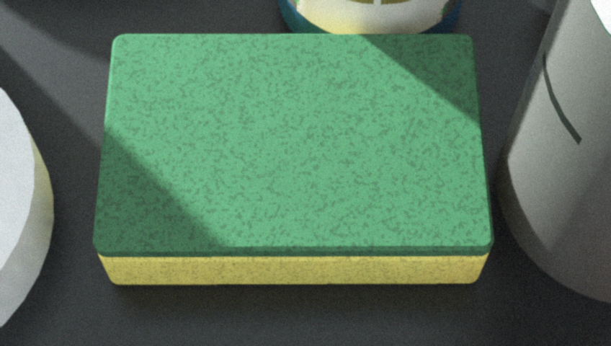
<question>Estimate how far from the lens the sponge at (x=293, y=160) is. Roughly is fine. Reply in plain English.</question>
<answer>Relative to the camera, the sponge at (x=293, y=160) sits at a depth of 27 centimetres.</answer>
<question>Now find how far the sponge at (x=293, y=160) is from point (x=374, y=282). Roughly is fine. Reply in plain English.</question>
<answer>A string stretched from point (x=374, y=282) to the sponge at (x=293, y=160) would measure 4 centimetres.</answer>
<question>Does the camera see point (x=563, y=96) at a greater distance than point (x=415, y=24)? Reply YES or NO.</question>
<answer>NO</answer>
